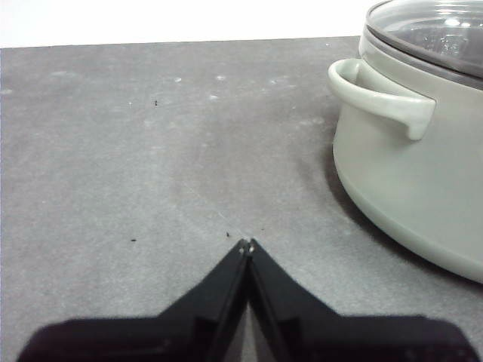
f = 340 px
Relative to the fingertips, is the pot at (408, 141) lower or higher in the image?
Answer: Higher.
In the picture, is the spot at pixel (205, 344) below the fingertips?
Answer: Yes.
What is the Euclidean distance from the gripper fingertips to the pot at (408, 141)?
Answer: Roughly 12.7 cm.
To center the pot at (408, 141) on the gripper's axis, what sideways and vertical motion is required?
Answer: 9.5 cm to the right; 2.3 cm up.
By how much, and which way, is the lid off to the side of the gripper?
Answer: 17.7 cm to the right.
